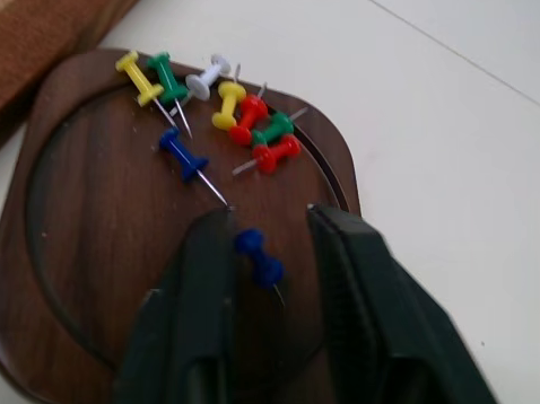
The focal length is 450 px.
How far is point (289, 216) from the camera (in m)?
0.126
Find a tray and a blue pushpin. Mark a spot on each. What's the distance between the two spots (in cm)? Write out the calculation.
Tray: pixel (96, 248), depth ≈ 10.2 cm
Blue pushpin: pixel (258, 255), depth ≈ 11.1 cm
Gap across the image ≈ 3.8 cm
Depth gap = 11.1 - 10.2 = 0.9 cm
Total distance = √(gap across the image² + depth gap²) = √(3.8² + 0.9²) = 3.9 cm
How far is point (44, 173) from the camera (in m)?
0.104
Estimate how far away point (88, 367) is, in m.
0.089
